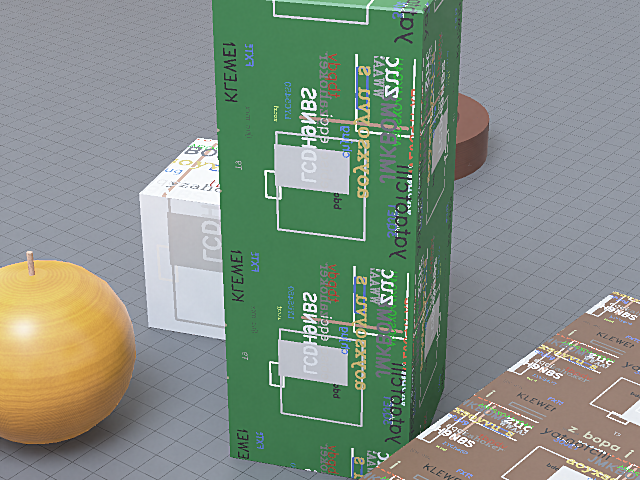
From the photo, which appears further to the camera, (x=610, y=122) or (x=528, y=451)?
(x=610, y=122)

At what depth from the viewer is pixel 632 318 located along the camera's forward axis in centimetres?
54.1

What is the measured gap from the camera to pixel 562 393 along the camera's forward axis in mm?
492

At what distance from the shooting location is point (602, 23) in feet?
3.518

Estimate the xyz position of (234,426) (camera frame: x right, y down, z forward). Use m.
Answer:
(-0.035, 0.076, 0.547)

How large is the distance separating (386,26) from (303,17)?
0.029 m

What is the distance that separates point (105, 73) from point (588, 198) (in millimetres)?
379

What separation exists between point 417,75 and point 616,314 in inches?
5.91

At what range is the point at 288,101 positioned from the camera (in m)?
0.475

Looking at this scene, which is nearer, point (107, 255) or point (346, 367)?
point (346, 367)

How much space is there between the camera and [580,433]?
1.541 ft

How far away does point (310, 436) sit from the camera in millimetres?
539

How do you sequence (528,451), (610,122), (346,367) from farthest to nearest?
(610,122) → (346,367) → (528,451)

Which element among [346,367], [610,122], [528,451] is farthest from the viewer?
[610,122]

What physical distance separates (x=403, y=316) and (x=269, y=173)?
74 mm

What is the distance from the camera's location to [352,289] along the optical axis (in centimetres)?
50.2

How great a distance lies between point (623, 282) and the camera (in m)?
0.689

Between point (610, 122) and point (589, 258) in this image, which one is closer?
point (589, 258)

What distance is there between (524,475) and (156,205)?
0.241m

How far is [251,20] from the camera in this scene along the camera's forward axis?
466mm

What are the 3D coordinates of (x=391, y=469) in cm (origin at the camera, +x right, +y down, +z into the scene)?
(2.4, 7.7, 45.1)

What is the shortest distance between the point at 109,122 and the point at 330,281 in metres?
0.419

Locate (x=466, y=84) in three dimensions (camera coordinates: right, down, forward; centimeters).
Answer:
(10.4, -11.0, 94.9)
